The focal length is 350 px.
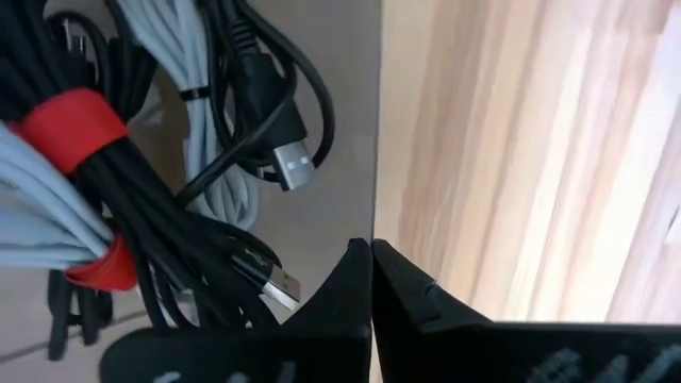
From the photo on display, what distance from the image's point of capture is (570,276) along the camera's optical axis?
203mm

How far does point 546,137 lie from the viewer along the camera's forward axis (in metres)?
0.175

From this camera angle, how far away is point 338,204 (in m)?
0.170

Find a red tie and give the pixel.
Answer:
[68, 123]

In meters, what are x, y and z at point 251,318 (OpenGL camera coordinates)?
(-0.032, -0.045, -0.124)

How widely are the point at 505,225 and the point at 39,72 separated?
0.206 meters

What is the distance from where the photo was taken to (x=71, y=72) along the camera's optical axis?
4.25 inches

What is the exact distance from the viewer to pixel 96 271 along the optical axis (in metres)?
0.113

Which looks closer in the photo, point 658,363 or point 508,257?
point 658,363

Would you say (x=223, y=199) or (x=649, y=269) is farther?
(x=649, y=269)

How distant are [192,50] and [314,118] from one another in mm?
57

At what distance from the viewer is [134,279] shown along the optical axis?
0.122 m

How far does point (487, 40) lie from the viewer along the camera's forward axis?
0.158 m

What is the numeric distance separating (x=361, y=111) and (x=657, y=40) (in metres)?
0.151

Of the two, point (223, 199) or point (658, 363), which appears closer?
point (658, 363)

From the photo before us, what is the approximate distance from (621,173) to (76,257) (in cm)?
25.5

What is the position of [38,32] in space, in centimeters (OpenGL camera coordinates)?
(-9.2, 4.9, -10.4)

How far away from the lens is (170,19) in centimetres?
11.9
